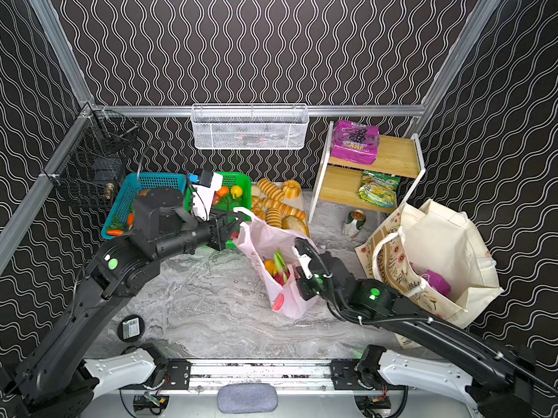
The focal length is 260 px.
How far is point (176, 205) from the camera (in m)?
0.386
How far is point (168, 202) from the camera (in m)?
0.389
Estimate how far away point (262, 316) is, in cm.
87.0
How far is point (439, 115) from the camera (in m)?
0.905
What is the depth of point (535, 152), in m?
0.586
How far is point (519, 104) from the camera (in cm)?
62.6
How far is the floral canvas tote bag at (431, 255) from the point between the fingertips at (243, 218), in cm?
65.8
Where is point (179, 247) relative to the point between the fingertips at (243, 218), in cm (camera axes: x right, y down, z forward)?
-10.9, 4.9, -11.3
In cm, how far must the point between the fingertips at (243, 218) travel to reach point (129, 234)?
23.0
